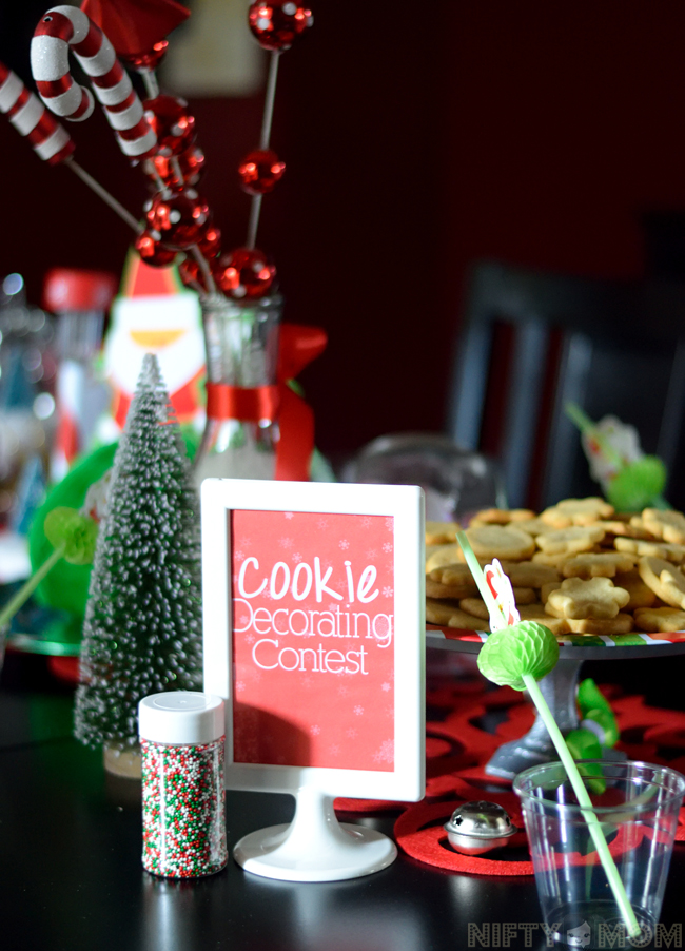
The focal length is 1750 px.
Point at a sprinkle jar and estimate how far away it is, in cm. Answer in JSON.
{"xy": [182, 783], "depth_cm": 91.0}
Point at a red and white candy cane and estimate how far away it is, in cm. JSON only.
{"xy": [99, 75], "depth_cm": 102.1}
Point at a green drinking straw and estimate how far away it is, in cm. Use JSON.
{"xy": [523, 673], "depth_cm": 85.7}
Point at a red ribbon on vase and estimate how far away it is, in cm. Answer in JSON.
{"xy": [278, 402], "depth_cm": 114.7}
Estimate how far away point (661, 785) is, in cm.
87.7
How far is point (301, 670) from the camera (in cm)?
93.4
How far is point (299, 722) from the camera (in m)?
0.933
